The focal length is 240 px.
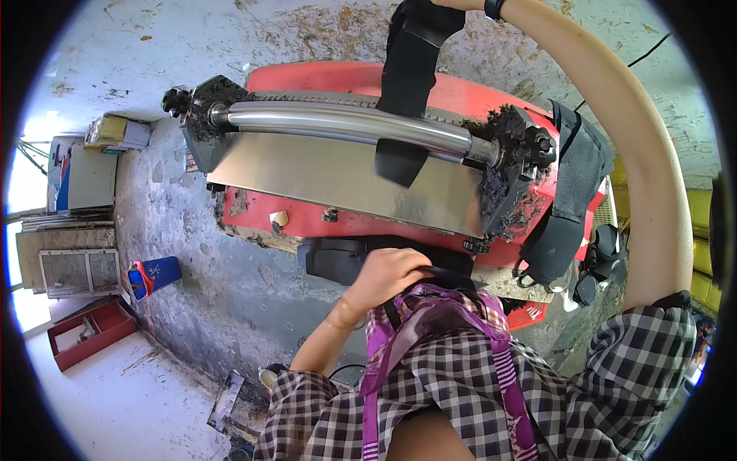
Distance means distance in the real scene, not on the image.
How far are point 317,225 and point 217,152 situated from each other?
28.5 cm

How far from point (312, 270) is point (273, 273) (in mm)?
945

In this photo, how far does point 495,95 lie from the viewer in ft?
1.490

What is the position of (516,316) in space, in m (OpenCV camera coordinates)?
(0.867, 0.507, 1.121)

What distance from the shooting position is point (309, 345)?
336 millimetres

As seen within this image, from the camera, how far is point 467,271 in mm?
511

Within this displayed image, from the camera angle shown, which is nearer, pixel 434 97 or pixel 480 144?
pixel 480 144

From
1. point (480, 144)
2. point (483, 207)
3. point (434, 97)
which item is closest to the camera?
point (480, 144)

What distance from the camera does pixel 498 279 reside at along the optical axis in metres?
0.509

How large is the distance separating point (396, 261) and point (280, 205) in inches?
14.40

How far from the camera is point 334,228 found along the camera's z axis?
0.550 meters

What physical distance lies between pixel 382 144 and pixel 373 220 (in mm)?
231

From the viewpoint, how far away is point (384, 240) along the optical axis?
0.509 meters

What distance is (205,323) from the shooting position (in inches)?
57.33

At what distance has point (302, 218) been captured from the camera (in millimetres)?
551

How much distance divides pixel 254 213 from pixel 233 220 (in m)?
0.078

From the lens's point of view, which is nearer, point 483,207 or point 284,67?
point 483,207

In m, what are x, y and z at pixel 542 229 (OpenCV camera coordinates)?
(0.253, 0.000, 0.278)

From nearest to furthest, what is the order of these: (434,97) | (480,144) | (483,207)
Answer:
(480,144), (483,207), (434,97)

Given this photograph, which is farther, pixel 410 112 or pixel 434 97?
pixel 434 97

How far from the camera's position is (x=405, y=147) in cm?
32.2

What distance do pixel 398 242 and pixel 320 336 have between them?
262 mm

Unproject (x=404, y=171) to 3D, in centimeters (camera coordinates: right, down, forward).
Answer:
(5.0, -8.2, 32.6)
